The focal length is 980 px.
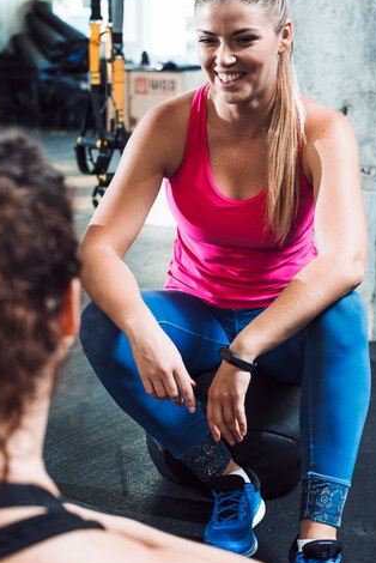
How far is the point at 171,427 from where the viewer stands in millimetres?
1825

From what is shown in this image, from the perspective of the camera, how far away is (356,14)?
2.91 meters

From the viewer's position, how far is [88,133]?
8.49 meters

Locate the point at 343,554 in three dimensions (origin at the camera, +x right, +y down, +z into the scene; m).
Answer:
(0.29, 0.51, 1.83)

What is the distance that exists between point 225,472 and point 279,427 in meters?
0.16

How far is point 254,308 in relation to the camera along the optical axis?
1.91 metres

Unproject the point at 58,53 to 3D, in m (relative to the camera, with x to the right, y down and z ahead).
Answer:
(-1.23, -2.16, 9.36)

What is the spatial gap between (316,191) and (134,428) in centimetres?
90

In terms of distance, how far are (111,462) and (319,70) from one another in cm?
143

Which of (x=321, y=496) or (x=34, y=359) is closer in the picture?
(x=34, y=359)

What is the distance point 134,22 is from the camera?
30.3 feet

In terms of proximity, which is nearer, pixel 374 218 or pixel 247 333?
pixel 247 333

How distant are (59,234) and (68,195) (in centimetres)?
5

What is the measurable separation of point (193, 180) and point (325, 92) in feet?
4.05

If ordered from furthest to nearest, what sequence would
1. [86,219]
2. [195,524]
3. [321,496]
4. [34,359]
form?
[86,219] → [195,524] → [321,496] → [34,359]

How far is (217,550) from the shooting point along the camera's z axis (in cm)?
88

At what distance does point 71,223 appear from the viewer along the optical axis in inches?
29.3

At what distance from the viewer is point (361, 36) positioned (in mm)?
2920

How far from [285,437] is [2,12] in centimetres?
877

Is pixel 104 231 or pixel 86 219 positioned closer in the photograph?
pixel 104 231

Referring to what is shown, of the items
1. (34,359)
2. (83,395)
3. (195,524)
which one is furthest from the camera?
(83,395)

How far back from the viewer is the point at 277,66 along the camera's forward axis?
6.12 feet

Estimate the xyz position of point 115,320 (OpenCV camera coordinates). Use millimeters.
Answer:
(-129, 69, 1744)
